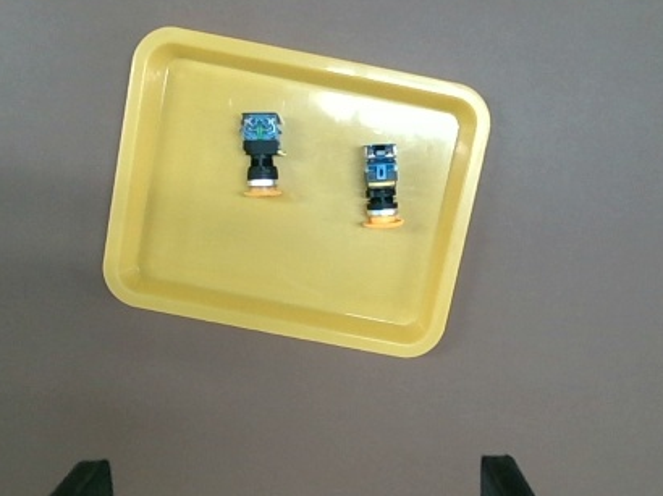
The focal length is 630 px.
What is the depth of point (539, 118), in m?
0.598
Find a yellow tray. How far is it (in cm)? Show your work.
Position in the image: (290, 265)
Edges: (118, 160), (466, 226)
Span in pixels = sqrt((466 - 118)**2 + (226 - 160)**2) = 354 px
Real span ~ 33.2 cm
Depth = focal length * real span / span in pixels = 630 * 33.2 / 354 = 59.1 cm
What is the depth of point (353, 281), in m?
0.626
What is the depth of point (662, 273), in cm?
61.8
